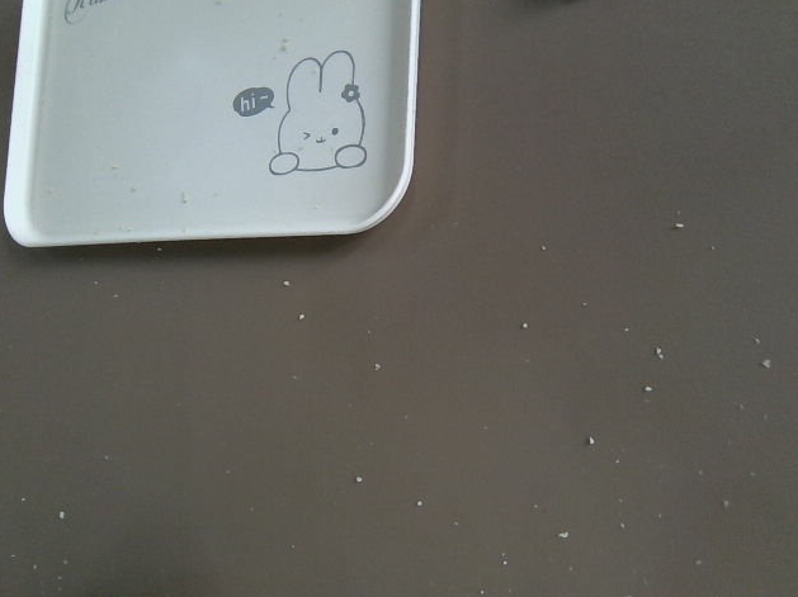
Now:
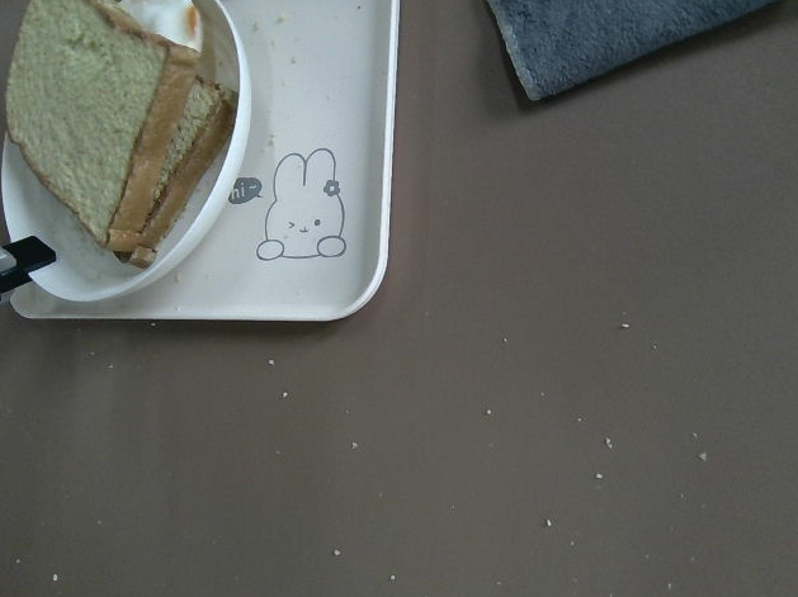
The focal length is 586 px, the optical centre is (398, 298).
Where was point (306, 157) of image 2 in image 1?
[322, 62]
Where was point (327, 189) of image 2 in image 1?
[346, 94]
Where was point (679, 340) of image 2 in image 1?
[740, 239]
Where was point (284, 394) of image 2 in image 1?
[301, 316]
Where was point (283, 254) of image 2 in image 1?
[298, 167]
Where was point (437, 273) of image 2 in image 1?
[467, 179]
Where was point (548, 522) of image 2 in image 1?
[591, 440]
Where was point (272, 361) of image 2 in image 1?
[287, 282]
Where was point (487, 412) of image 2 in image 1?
[523, 326]
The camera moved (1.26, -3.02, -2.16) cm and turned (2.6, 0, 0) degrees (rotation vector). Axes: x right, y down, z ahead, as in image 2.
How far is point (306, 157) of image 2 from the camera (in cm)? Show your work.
In image 1: (322, 62)
Lens distortion: small
With the camera's turn undone = (322, 62) rotated by (-2.6, 0, 0) degrees = (323, 92)
Disparity in y = 92 − 157 = -65 px
Pixels from centre = 92 − 298 = -206 px
Depth = (focal length × move down − pixels from centre × move ahead) / disparity = (586 × (-3.02) − (-206) × (-2.16)) / (-65) = (-1769.72 − 444.96) / (-65) = -2214.68 / (-65) = 34.1 cm
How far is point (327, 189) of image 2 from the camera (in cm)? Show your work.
In image 1: (346, 94)
Lens distortion: small
With the camera's turn undone = (346, 94) rotated by (-2.6, 0, 0) degrees = (347, 123)
Disparity in y = 123 − 189 = -66 px
Pixels from centre = 123 − 298 = -175 px
Depth = (focal length × move down − pixels from centre × move ahead) / disparity = (586 × (-3.02) − (-175) × (-2.16)) / (-66) = (-1769.72 − 378) / (-66) = -2147.72 / (-66) = 32.5 cm
